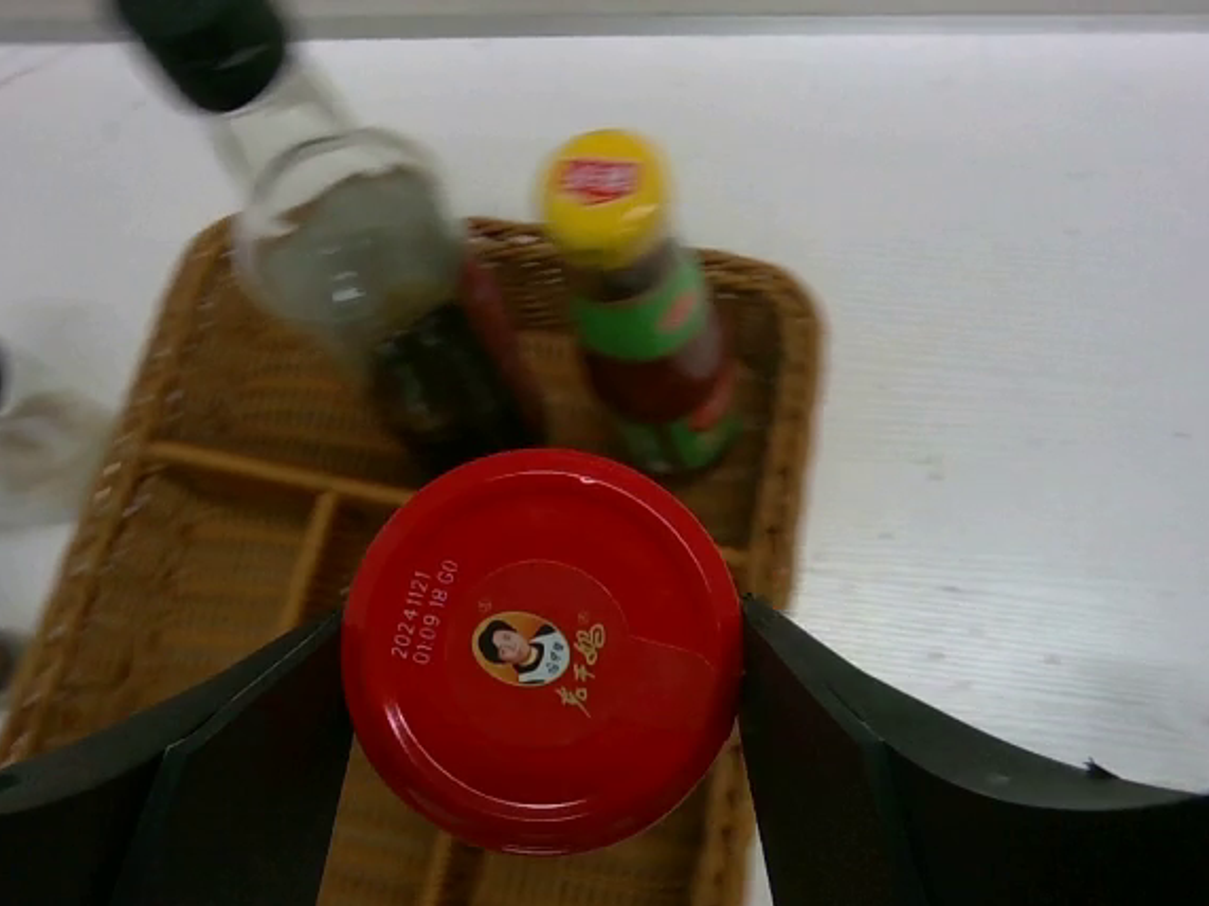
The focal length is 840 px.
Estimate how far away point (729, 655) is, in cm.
12.8
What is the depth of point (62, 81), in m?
0.515
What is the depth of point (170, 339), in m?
0.379
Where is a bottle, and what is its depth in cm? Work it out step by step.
Pixel: (651, 337)
Endpoints: (577, 325), (703, 280)
Apparent span = sqrt((703 - 577)^2 + (325 - 280)^2) = 134 px
True span ≈ 4.2 cm
Depth = focal length * true span / apparent span = 840 * 4.2 / 134 = 26.3 cm
